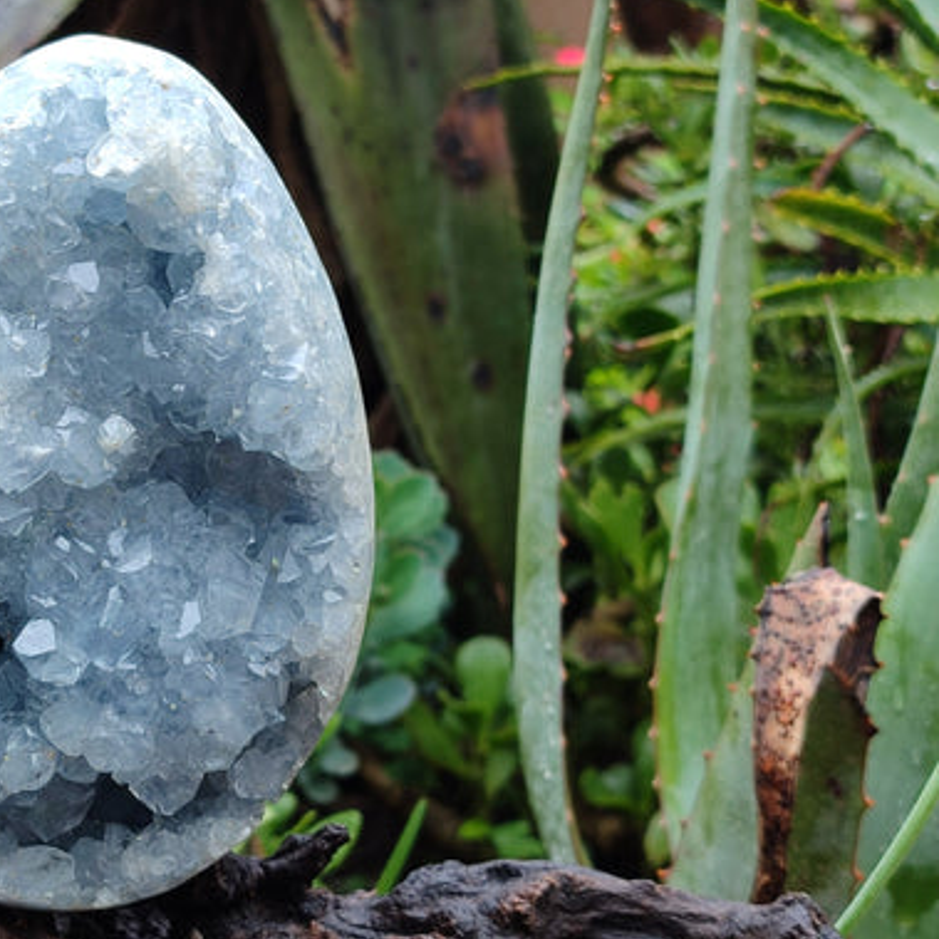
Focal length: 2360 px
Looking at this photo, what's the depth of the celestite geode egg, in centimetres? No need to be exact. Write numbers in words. Fifty-two centimetres
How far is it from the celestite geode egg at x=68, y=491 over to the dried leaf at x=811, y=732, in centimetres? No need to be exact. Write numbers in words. Twenty centimetres
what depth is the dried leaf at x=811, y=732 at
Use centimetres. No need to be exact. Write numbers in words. Fifty-nine centimetres
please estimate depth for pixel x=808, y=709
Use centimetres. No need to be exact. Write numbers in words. Fifty-eight centimetres
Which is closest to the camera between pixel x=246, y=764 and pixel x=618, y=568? Pixel x=246, y=764
